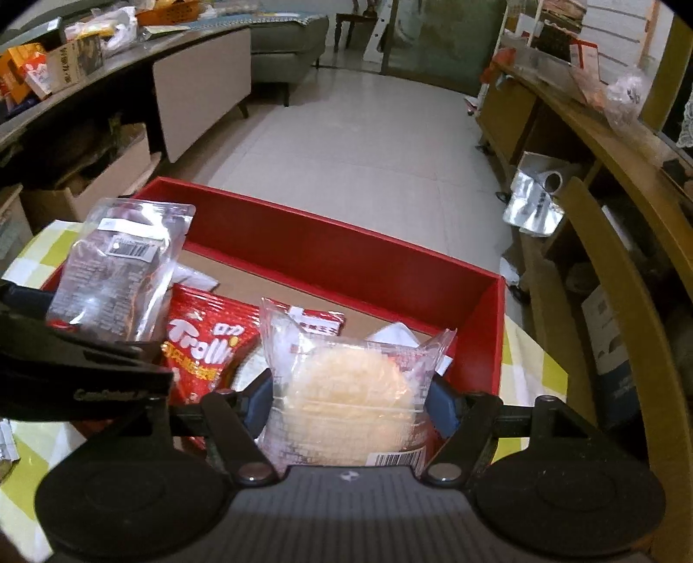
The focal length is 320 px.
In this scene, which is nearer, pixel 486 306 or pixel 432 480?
pixel 432 480

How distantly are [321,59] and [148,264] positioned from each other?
2.488m

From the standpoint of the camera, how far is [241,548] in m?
0.035

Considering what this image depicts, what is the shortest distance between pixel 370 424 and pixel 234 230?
187 mm

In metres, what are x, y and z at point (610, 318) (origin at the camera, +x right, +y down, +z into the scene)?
(0.414, 0.029, 0.387)

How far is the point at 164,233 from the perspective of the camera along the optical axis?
18.0 cm

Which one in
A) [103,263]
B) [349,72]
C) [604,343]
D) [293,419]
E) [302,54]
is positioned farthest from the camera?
[349,72]

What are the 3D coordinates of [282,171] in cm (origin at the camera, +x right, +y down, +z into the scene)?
(-18.5, -35.7, 83.0)

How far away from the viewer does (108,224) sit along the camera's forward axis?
0.565 ft

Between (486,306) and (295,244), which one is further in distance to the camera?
(295,244)

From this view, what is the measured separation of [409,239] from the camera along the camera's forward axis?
71.2 cm

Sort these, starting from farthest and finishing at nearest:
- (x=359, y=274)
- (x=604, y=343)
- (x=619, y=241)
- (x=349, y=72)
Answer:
(x=349, y=72), (x=604, y=343), (x=619, y=241), (x=359, y=274)

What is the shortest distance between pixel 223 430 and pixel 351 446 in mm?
54

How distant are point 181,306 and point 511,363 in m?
0.253

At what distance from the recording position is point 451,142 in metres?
1.115

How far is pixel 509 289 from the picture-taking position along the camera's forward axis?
651mm

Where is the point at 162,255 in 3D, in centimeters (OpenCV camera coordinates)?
(-11.6, -2.8, 17.5)

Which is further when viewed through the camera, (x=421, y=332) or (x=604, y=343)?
(x=604, y=343)

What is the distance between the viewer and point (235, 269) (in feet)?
0.837

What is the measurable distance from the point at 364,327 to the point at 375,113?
127.3 centimetres

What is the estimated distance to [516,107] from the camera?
725 millimetres

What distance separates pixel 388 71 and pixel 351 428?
2.325 metres

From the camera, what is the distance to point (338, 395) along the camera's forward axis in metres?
0.113
